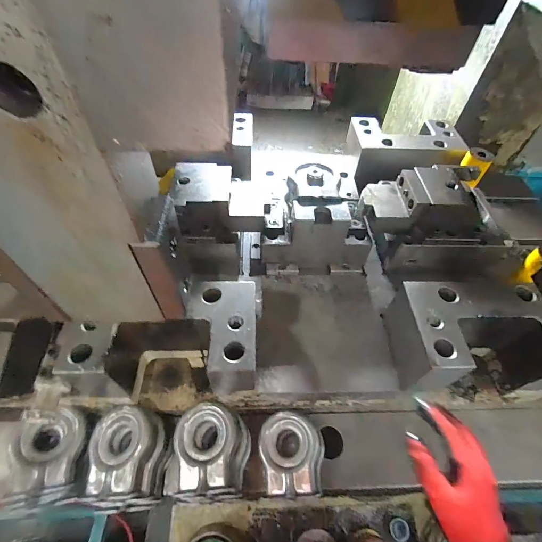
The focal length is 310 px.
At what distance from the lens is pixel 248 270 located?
23.49 inches

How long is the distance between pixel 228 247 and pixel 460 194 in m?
0.401

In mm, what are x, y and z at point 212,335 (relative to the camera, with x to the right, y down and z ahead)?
(-75, 83, 406)

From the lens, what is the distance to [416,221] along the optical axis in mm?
547

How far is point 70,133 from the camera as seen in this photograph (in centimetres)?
13.9

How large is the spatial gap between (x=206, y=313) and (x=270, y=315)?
143 mm

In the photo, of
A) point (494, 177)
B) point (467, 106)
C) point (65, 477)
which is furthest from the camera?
point (494, 177)

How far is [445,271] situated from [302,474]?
43.6cm

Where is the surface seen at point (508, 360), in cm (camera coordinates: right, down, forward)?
(38.0, 14.4, 50.2)

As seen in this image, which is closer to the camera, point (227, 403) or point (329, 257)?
point (227, 403)

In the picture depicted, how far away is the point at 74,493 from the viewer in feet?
1.500

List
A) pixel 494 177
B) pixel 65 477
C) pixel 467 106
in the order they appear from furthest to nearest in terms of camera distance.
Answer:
pixel 494 177 → pixel 467 106 → pixel 65 477

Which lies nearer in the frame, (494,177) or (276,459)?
(276,459)

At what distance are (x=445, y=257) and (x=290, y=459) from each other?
44.2 cm

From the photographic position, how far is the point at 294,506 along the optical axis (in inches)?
19.47

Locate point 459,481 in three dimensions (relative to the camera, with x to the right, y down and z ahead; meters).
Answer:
(0.194, 0.217, 0.323)

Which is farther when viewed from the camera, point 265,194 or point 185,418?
point 265,194

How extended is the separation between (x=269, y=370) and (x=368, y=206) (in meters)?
0.331

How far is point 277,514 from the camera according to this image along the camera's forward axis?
0.490m

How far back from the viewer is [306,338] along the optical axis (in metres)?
0.514

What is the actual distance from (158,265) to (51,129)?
105mm

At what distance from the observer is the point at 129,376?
0.443 meters

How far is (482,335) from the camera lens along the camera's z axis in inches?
20.99
